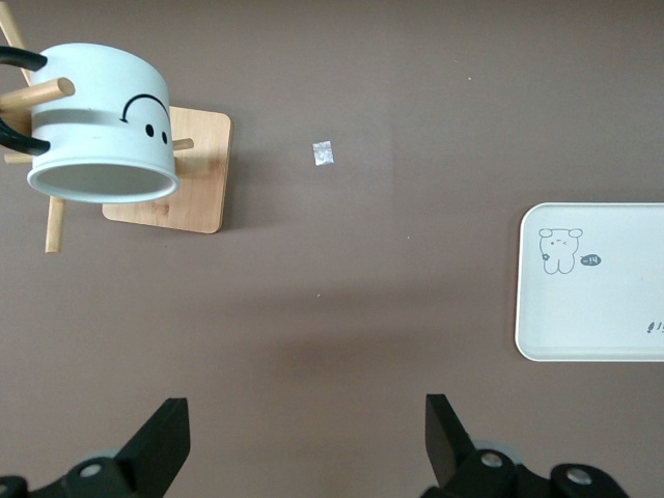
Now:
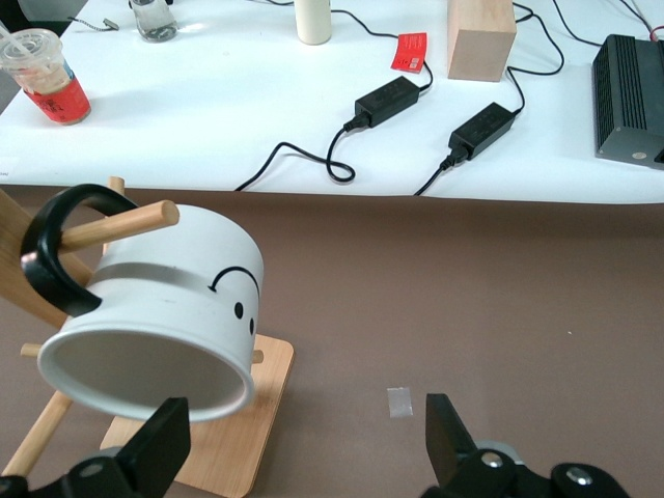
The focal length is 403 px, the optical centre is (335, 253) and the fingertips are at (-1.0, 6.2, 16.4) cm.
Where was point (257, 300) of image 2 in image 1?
[165, 113]
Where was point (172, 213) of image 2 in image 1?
[67, 86]
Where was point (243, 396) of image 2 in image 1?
[174, 185]
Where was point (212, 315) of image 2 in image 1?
[130, 141]
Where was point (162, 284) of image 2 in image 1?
[85, 125]
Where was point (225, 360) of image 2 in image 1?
[149, 168]
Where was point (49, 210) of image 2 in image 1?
out of view
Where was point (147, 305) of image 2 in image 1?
[82, 143]
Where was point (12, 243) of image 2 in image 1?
out of view
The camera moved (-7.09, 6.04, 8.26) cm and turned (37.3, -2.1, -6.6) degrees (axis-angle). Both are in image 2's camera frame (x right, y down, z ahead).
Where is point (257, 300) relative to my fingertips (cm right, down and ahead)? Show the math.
In image 1: (165, 113)
Lens distortion: small
Corrected for the turn = (165, 113) rotated by (-37.3, 2.1, 6.6) degrees = (187, 367)
Parallax in x = 187 - 257 = -70 px
Pixels from centre = 187 - 335 = -148 px
Depth = (focal length × move right - pixels from centre × move ahead) / parallax = (403 × (-7.09) - (-148) × 8.26) / (-70) = (-2857.27 - (-1222.48)) / (-70) = -1634.79 / (-70) = 23.4 cm
Right of the camera = (x - centre x) × depth / focal length = (257 - 335) × 23.4 / 403 = -4.5 cm
Down from the camera = (y - centre y) × depth / focal length = (300 - 253) × 23.4 / 403 = 2.7 cm
From the fingertips = (right, down, depth) - fingertips = (-4.5, 2.7, 23.4) - (-1.0, 6.2, 16.4) = (-3.5, -3.5, 7.0) cm
Is that point where the fingertips would close? no
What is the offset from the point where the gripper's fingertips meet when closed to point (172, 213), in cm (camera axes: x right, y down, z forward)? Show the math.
In image 1: (67, 86)
Lens distortion: small
Corrected for the turn = (67, 86) rotated by (-37.3, 2.1, 6.6) degrees = (109, 333)
Parallax in y = 333 - 213 = 120 px
Pixels from centre = 333 - 253 = 80 px
Depth = (focal length × move down - pixels from centre × move ahead) / parallax = (403 × 6.04 - 80 × 8.26) / 120 = (2434.12 - 660.8) / 120 = 1773.32 / 120 = 14.8 cm
Right of the camera = (x - centre x) × depth / focal length = (172 - 335) × 14.8 / 403 = -6.0 cm
Down from the camera = (y - centre y) × depth / focal length = (213 - 253) × 14.8 / 403 = -1.5 cm
From the fingertips = (right, down, depth) - fingertips = (-6.0, -1.5, 14.8) - (-1.0, 6.2, 16.4) = (-5.0, -7.7, -1.6) cm
Is that point where the fingertips would close? no
